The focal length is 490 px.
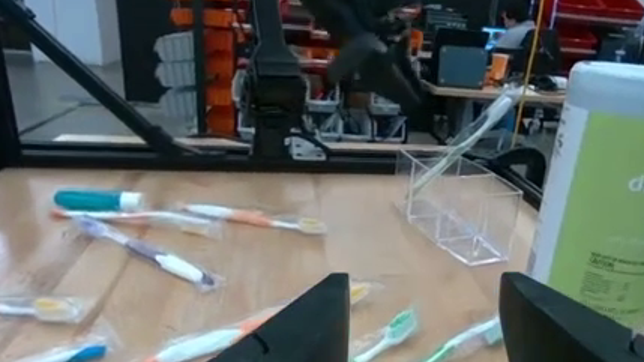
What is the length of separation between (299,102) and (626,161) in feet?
1.590

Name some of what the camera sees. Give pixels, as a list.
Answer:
- cup (464,203)

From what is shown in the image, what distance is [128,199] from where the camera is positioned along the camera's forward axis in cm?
59.9

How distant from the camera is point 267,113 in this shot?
72.7 cm

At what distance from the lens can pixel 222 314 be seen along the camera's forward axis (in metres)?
0.399

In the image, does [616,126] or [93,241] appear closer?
[616,126]

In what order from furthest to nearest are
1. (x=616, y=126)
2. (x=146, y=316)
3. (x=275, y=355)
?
(x=146, y=316)
(x=616, y=126)
(x=275, y=355)

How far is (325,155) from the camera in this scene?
76.3 centimetres

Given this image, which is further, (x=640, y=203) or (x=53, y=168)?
(x=53, y=168)

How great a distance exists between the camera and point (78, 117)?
12.601ft

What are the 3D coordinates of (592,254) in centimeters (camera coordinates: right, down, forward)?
(20.7, 5.6, 34.5)

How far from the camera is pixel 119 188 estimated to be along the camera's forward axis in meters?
0.658

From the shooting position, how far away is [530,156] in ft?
2.517

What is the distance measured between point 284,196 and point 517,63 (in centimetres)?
232.8

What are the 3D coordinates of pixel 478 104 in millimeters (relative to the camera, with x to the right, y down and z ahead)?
(810, -394, 2443)

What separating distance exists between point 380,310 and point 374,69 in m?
0.247

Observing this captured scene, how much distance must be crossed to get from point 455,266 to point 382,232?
10.5 centimetres

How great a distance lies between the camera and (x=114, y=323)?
384mm
